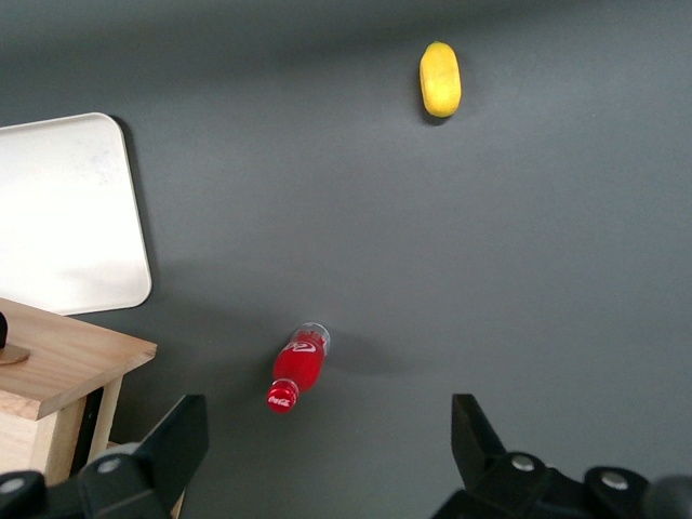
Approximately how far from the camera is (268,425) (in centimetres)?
61.2

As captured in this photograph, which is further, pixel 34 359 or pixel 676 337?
pixel 676 337

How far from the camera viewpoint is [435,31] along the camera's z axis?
539 mm

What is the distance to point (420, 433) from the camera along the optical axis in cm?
60.4

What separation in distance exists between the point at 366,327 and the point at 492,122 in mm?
325

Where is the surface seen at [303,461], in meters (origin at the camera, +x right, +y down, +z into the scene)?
(-0.071, 0.299, 0.616)

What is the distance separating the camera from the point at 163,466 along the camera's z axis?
0.109 meters

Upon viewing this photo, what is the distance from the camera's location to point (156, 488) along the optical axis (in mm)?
107

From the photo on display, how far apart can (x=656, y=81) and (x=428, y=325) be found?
1.436ft

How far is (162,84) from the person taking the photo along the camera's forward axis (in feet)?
1.839

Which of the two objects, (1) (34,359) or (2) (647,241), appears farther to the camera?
(2) (647,241)

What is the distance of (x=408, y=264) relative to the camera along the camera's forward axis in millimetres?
576

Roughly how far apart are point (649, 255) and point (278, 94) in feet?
1.799

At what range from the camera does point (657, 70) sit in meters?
0.535

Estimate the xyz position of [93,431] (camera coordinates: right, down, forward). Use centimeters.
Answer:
(-22.3, 14.9, 35.7)

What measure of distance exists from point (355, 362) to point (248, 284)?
188 mm

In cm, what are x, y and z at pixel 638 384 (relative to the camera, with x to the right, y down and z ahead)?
(40.7, 17.6, 58.4)

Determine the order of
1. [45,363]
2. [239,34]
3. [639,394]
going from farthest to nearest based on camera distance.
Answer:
[639,394] → [239,34] → [45,363]

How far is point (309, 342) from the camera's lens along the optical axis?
0.529m

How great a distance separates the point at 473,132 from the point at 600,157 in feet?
0.568

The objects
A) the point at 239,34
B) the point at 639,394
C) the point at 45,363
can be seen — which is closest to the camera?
the point at 45,363

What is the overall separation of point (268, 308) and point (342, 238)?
145mm

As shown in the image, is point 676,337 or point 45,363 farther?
point 676,337
